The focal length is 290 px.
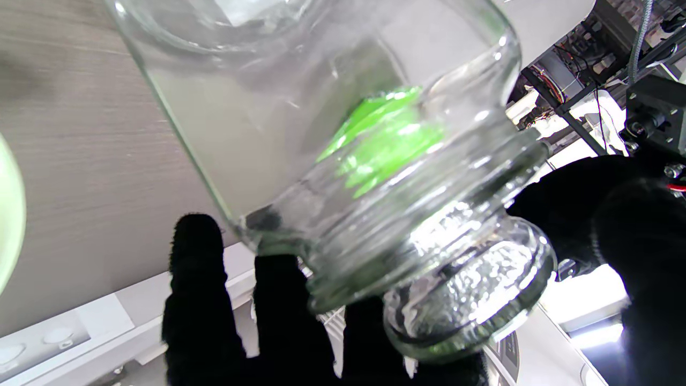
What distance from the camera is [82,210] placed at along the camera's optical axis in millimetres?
215

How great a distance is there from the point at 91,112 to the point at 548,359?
1302 mm

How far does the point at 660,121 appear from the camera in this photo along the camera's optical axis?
19.6cm

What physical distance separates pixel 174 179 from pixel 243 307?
300 mm

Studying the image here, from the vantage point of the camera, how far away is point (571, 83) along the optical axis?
192.7 centimetres

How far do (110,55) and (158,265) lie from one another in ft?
1.17

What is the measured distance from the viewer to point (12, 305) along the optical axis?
0.869 ft

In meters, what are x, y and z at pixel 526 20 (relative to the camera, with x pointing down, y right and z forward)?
(-0.253, 0.264, 0.433)

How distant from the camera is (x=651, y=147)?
212mm

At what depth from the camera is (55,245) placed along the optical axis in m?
0.23

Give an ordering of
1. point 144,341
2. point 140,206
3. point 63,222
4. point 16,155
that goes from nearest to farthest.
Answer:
point 16,155 < point 63,222 < point 140,206 < point 144,341

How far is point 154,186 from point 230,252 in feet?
1.04

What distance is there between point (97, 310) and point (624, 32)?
4002 millimetres

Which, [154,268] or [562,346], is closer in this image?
[154,268]

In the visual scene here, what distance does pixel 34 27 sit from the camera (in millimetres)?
110

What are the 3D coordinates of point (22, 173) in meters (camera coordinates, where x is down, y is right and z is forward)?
(-0.009, -0.182, 0.159)

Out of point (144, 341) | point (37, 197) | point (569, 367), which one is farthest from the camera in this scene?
point (569, 367)

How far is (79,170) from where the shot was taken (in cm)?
18.2

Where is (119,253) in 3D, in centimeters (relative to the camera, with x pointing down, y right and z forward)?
(6.8, -24.5, 30.9)

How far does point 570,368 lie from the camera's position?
3.355 feet

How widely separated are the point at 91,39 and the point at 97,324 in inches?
15.42

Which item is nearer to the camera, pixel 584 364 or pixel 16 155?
pixel 16 155

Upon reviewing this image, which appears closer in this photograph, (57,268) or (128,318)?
(57,268)
